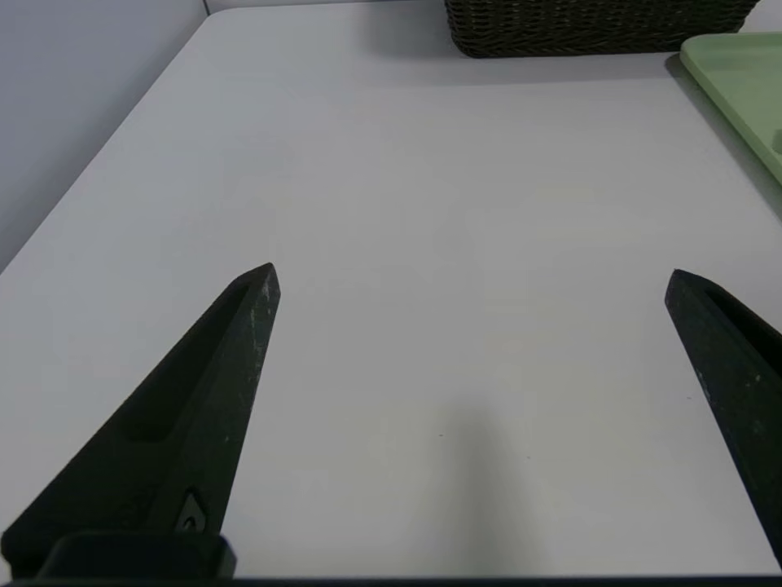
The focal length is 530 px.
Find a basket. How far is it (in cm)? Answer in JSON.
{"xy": [499, 27], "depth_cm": 41.4}
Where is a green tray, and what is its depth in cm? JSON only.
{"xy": [775, 76], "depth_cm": 38.9}
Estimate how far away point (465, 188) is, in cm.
30.9
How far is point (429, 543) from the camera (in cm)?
17.3
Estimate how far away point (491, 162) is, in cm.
32.8
